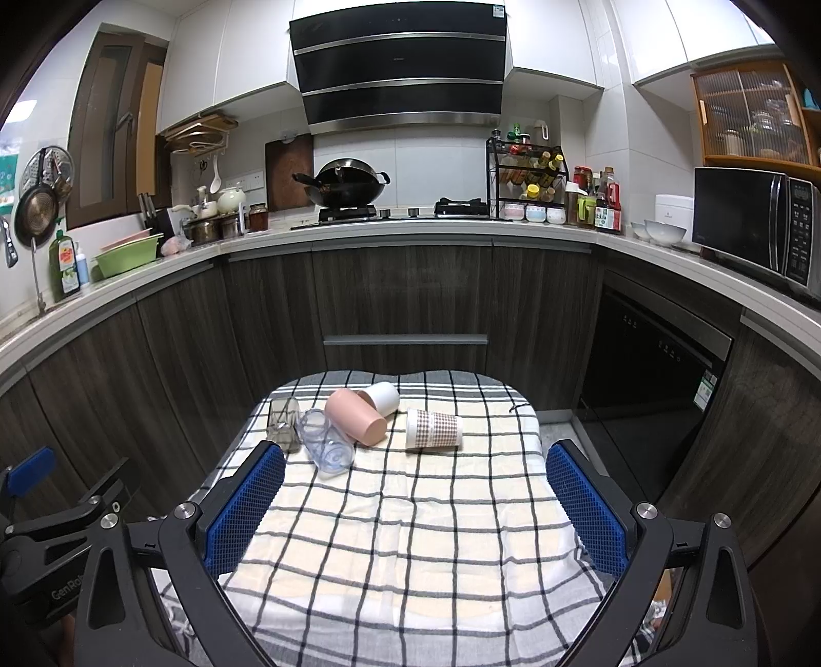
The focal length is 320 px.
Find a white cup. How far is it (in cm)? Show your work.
Position in the image: (383, 399)
Edge pixels: (371, 384), (397, 409)
Size in pixels = sqrt((397 - 371)^2 + (409 - 384)^2) = 36 px
Physical size: about 6.9 cm
Distance from the camera = focal length * physical size / size in pixels = 320 * 6.9 / 36 = 61.3 cm
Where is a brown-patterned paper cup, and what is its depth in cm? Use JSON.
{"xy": [434, 430], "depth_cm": 50.8}
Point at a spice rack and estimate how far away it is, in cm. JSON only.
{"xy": [529, 185], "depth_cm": 114.3}
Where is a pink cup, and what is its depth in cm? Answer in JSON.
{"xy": [357, 424], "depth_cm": 52.6}
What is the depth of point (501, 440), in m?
0.543
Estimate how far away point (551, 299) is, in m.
1.015
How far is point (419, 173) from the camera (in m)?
1.348
